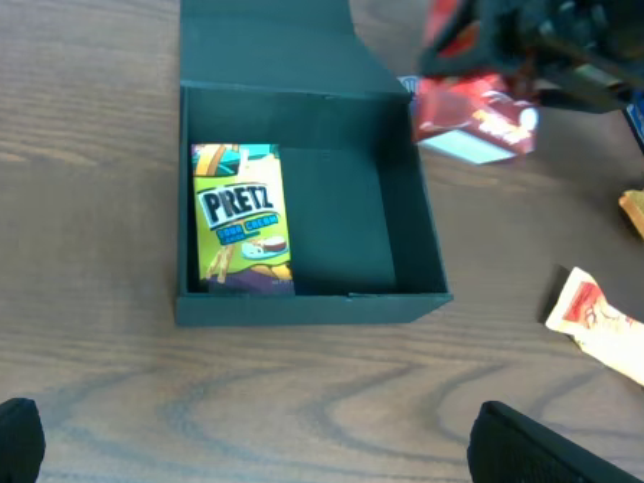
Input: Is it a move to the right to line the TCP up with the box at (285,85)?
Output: yes
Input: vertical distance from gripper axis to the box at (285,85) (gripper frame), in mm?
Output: 31 millimeters up
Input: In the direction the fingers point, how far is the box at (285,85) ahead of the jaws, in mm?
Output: 345 millimeters
